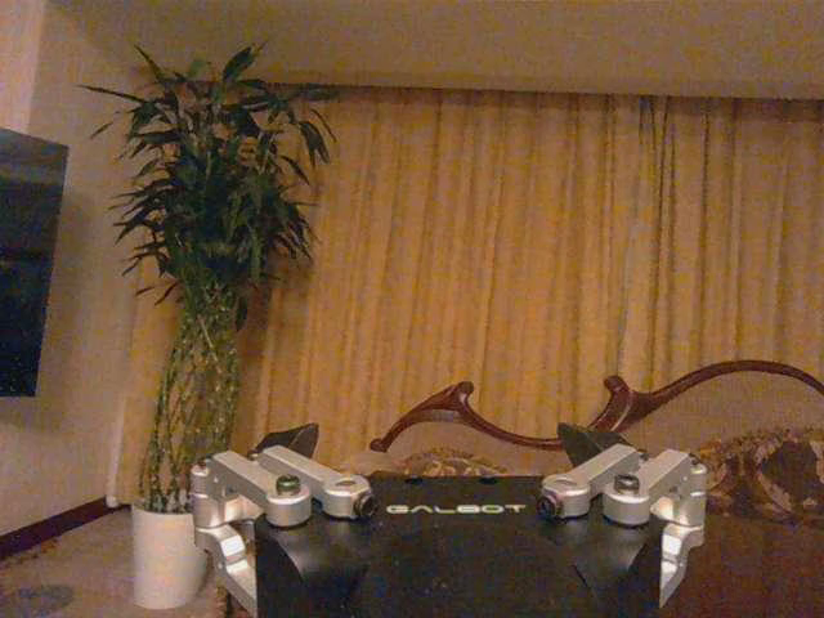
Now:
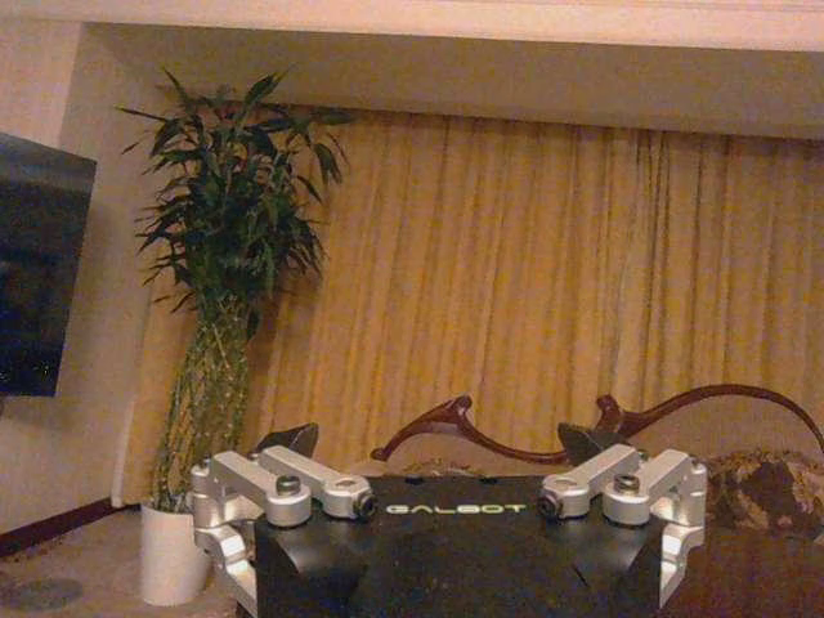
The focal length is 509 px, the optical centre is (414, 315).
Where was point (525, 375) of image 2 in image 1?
[529, 357]
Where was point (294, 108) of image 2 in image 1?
[278, 86]
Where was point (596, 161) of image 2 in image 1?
[597, 130]
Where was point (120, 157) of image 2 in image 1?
[93, 141]
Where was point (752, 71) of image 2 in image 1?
[764, 24]
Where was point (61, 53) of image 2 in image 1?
[23, 31]
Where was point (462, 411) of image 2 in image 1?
[464, 397]
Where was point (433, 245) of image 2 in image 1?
[428, 225]
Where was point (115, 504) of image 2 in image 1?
[110, 504]
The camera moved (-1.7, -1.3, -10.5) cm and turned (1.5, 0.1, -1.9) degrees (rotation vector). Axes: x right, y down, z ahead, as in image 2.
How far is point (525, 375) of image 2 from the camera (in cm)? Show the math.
Same point in image 1: (529, 357)
Lens distortion: small
With the camera's turn undone = (529, 357) rotated by (-1.5, -0.1, 1.9) degrees = (527, 374)
Disparity in x = 527 - 525 = 2 px, too small to triangulate
Depth ~ 257.0 cm
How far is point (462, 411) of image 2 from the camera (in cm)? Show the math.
Same point in image 1: (464, 397)
Lens distortion: small
With the camera's turn undone = (464, 397) rotated by (-1.5, -0.1, 1.9) degrees = (460, 412)
Disparity in x = 460 - 462 = -2 px, too small to triangulate
Depth ~ 207.1 cm
